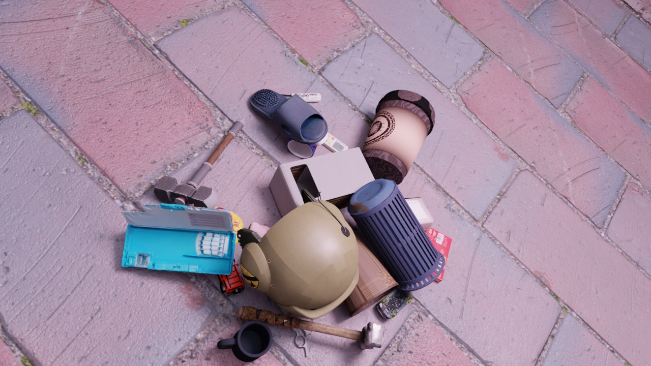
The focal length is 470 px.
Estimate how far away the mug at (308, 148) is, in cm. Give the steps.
Opposite edges: (287, 143), (324, 141)
Real size ≈ 9.9 cm
Size in the image = √((324 − 287)² + (143 − 141)²) = 37 px
Distance from the camera = focal length × real size / size in the image = 470 × 9.9 / 37 = 125.8 cm
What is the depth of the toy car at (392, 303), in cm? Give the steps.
Opposite edges: (382, 317), (410, 291)
Real size ≈ 9.2 cm
Size in the image = √((410 − 382)² + (317 − 291)²) = 38 px
Distance from the camera = focal length × real size / size in the image = 470 × 9.2 / 38 = 113.8 cm
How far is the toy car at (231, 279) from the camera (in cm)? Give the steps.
Opposite edges: (233, 263), (244, 288)
Real size ≈ 6.2 cm
Size in the image = √((244 − 233)² + (288 − 263)²) = 27 px
Distance from the camera = focal length × real size / size in the image = 470 × 6.2 / 27 = 107.9 cm
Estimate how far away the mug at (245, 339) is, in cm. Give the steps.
Opposite edges: (220, 349), (260, 321)
Real size ≈ 10.0 cm
Size in the image = √((260 − 220)² + (349 − 321)²) = 49 px
Distance from the camera = focal length × real size / size in the image = 470 × 10.0 / 49 = 95.9 cm
